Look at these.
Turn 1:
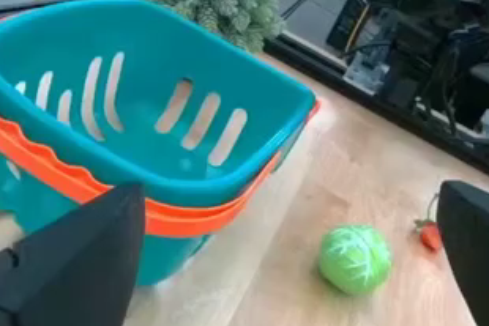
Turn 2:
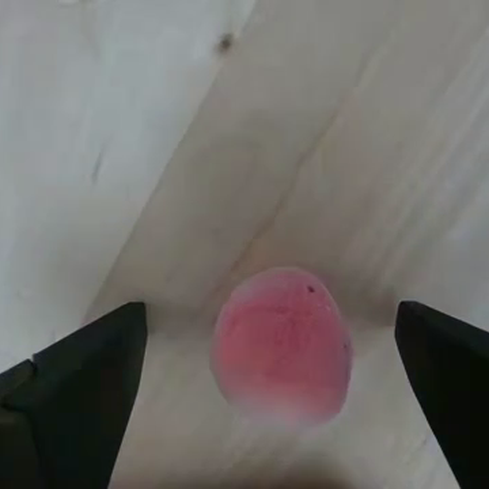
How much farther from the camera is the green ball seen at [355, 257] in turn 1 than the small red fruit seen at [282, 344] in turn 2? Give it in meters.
0.252 m
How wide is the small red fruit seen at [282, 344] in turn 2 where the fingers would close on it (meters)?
about 0.029 m
